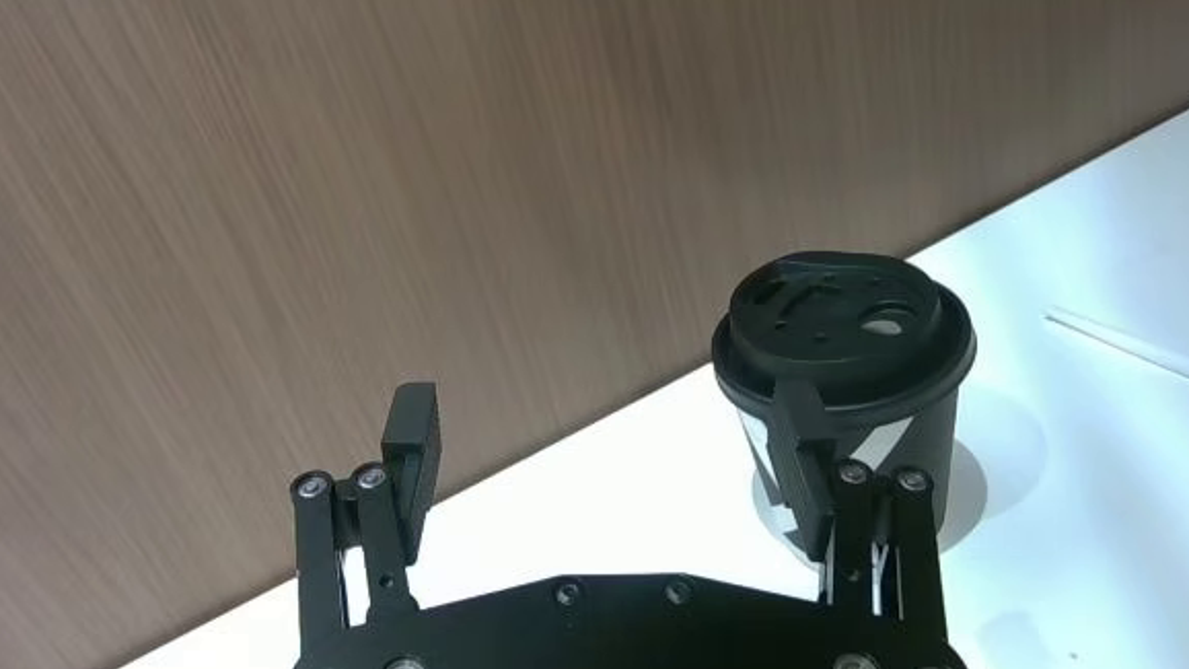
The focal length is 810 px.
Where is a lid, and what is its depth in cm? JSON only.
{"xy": [858, 326], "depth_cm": 27.6}
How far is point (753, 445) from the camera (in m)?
0.302
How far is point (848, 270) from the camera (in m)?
0.303
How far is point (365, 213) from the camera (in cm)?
35.6
